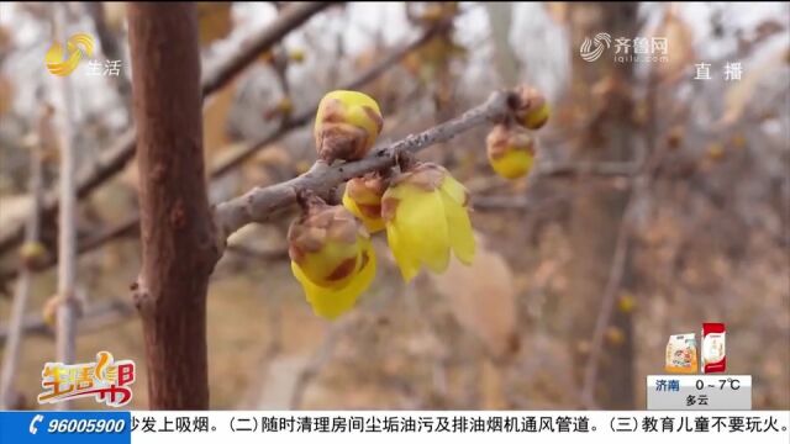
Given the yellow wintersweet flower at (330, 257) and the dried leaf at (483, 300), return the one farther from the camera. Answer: The dried leaf.
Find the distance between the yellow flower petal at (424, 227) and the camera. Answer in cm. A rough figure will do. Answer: 23 cm.
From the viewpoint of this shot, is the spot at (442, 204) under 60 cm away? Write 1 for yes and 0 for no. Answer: 1
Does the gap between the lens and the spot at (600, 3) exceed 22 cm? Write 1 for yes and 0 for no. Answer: 1
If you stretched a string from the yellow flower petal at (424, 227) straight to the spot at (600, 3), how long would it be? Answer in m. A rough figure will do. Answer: 0.29 m.
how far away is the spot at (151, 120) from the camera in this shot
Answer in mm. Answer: 230 mm.
